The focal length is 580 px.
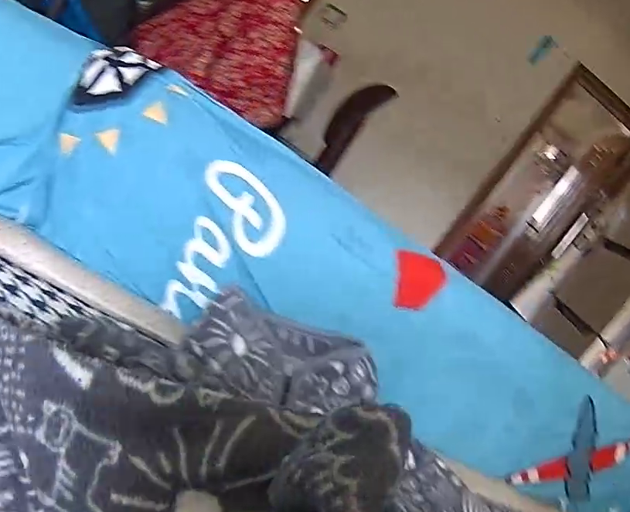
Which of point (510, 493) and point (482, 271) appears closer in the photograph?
point (510, 493)

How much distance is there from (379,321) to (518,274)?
4.08 m

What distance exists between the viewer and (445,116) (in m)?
3.92

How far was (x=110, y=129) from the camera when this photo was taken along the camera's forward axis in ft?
1.47

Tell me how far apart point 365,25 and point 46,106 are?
12.466 feet

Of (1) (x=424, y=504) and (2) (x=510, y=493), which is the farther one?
(2) (x=510, y=493)

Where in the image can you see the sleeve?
[348,469]

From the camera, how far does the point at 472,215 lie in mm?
4062

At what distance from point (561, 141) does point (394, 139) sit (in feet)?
4.22

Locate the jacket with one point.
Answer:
(125,437)

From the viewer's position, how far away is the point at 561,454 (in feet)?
1.92

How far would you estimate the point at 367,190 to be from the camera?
4.06 metres

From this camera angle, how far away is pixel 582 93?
3919mm

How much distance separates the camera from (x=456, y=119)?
391.5 centimetres

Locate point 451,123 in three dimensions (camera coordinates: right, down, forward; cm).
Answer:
(93.4, -96.0, 392.1)

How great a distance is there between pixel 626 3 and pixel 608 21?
22.4cm

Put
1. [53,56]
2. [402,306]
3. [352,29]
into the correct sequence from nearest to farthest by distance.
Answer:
[53,56], [402,306], [352,29]

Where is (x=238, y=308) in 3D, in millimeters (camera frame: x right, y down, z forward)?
(-57, 39, 428)

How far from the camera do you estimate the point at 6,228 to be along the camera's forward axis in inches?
16.42
